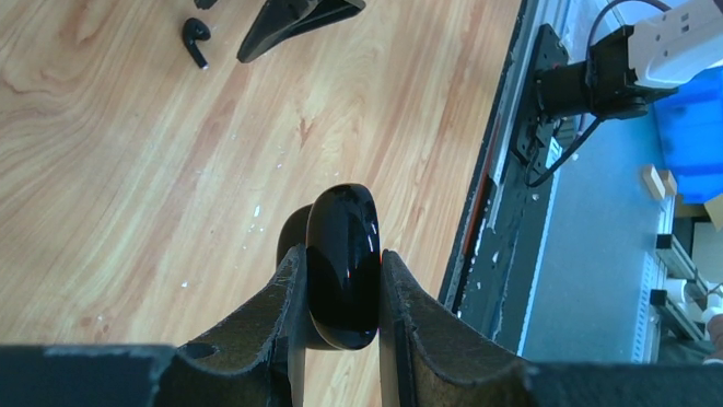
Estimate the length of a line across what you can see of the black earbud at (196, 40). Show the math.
Real size ≈ 2.7 cm
Edges: (196, 19), (196, 62)
Size in pixels = 62 - 19 = 43 px
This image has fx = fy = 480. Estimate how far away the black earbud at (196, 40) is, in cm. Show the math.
Depth = focal length * real size / size in pixels = 480 * 2.7 / 43 = 30.1 cm
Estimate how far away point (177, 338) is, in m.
0.296
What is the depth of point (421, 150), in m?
0.456
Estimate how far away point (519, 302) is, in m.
0.548
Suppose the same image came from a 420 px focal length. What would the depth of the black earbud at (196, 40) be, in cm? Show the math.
Depth = focal length * real size / size in pixels = 420 * 2.7 / 43 = 26.4 cm
